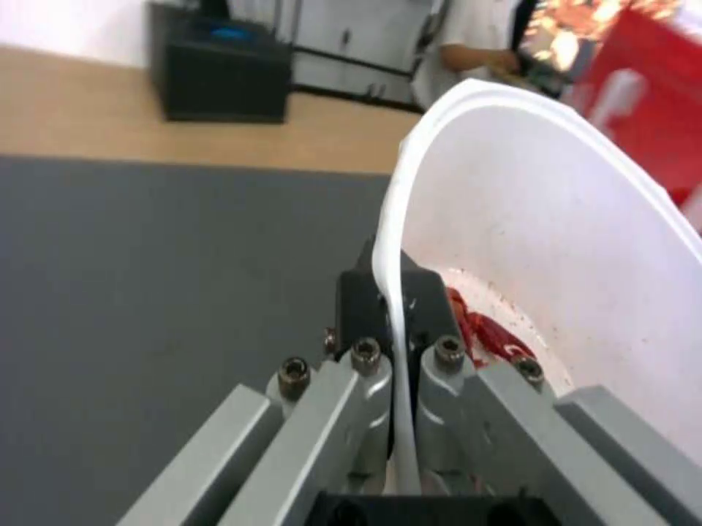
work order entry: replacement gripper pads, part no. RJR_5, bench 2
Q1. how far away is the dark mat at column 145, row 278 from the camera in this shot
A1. 328 millimeters

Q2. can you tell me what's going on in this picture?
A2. a gripper is holding the rim of a white container that has a few dark red pieces inside, over a dark grey surface with a person partly visible in the background.

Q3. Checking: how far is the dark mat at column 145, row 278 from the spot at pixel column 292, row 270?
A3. 142 millimeters

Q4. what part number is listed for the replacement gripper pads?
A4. the part number listed is RJR_5.

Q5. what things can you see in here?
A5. there's a grey and black gripper, a white container with some dark red pieces in it, a dark grey surface, a black boxy object, a red object and part of a person in the background.

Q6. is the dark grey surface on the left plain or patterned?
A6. it looks plain, with no obvious pattern on it.

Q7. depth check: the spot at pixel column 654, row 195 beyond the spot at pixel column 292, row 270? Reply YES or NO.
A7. NO

